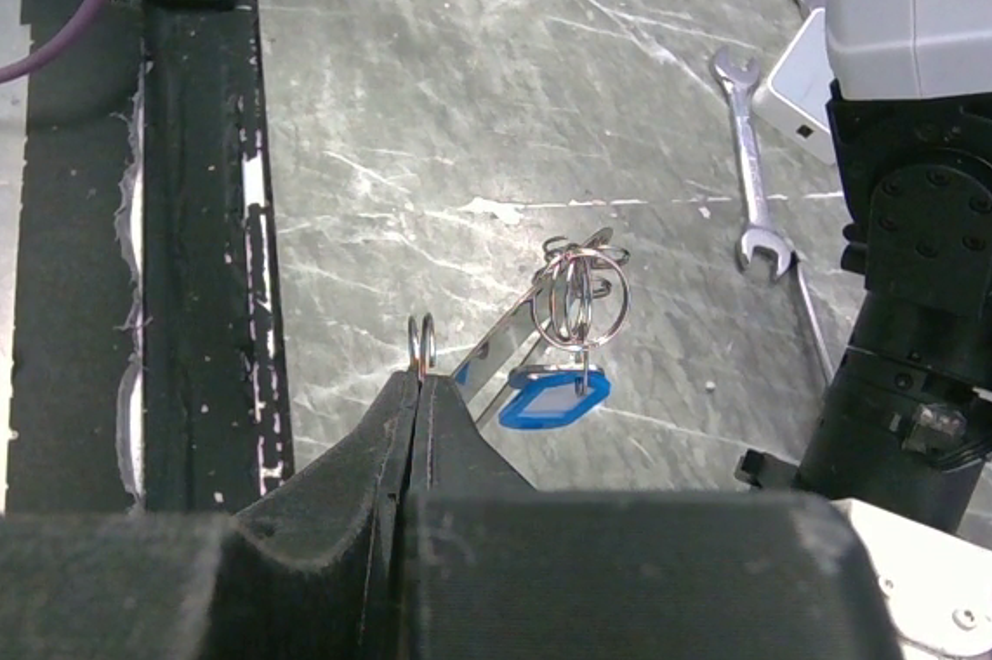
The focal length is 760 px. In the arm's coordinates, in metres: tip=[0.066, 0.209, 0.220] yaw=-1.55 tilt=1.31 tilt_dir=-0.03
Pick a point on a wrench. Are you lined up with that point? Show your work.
Wrench: at (761, 238)
Where the gripper would land if lowered straight down: (355, 531)
Error right in the image ≈ 0.233 m
Error up in the image ≈ 0.176 m
Image right, in the arm's axes = (cos(yaw), sin(yaw)) = (cos(-1.55), sin(-1.55)) = (0.021, -1.000)
Image up, in the arm's axes = (-sin(yaw), cos(yaw)) = (1.000, 0.021)
Move = error right × image right + error up × image up = 0.233 × (0.021, -1.000) + 0.176 × (1.000, 0.021) = (0.181, -0.229) m
Goal = tip + move = (0.066, 0.209) + (0.181, -0.229) = (0.247, -0.020) m
Length of the move = √(0.181² + (-0.229)²) = 0.292 m
Lined up (within 0.02 m)? 0.292 ≥ 0.02, so no
